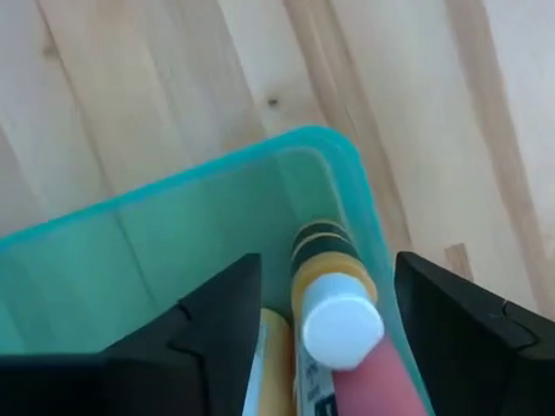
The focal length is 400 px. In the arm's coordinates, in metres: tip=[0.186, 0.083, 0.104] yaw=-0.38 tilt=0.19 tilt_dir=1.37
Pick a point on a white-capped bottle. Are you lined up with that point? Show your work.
White-capped bottle: at (331, 308)
Where the gripper would land: (326, 203)
Error right in the image ~ -0.001 m
Error up in the image ~ -0.019 m
Image right, in the arm's axes = (cos(yaw), sin(yaw)) = (cos(-0.38), sin(-0.38)) = (0.929, -0.371)
Image up, in the arm's axes = (-sin(yaw), cos(yaw)) = (0.371, 0.929)
Move = error right * image right + error up * image up = -0.001 * (0.929, -0.371) + (-0.019) * (0.371, 0.929) = (-0.008, -0.017) m
Goal = tip + move = (0.186, 0.083) + (-0.008, -0.017) = (0.178, 0.066) m
Length of the move = sqrt((-0.008)**2 + (-0.017)**2) = 0.019 m
Lined up (within 0.02 m)? 0.019 < 0.02, so yes
